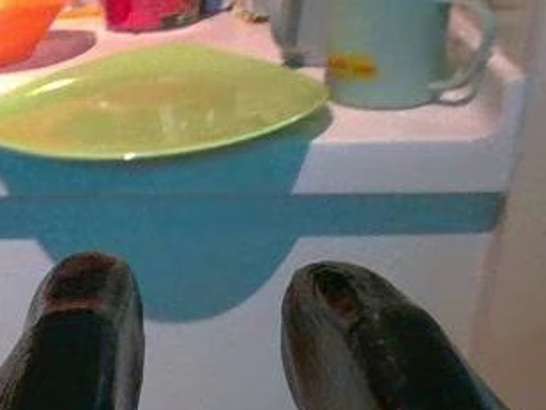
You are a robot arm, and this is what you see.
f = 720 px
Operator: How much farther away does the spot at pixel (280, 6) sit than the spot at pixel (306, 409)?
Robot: 45.9 centimetres
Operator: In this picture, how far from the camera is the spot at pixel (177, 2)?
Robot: 72.4 centimetres
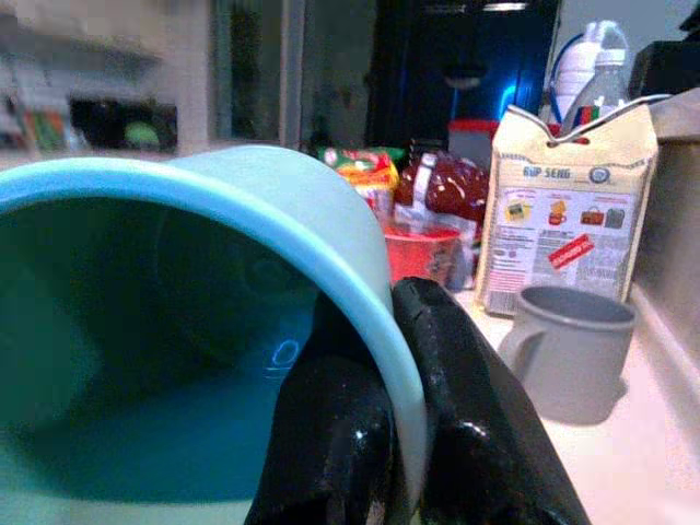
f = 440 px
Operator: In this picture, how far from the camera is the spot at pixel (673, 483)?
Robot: 25.7 centimetres
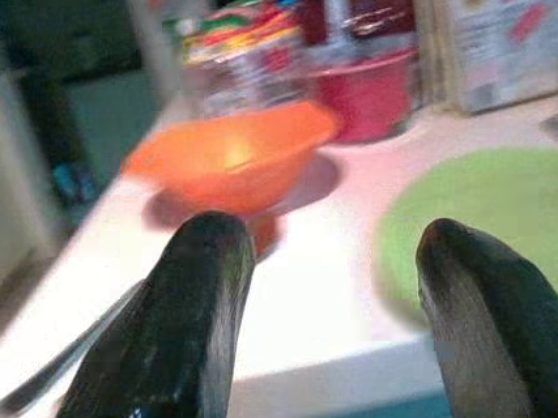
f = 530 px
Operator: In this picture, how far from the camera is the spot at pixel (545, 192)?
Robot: 35.4 centimetres
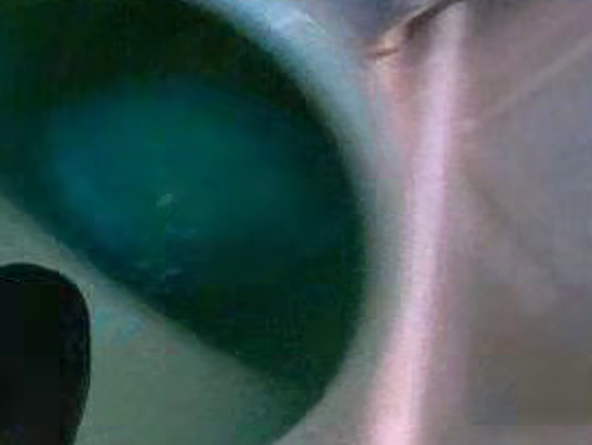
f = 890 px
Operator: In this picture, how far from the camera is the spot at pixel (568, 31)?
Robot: 32.9 centimetres
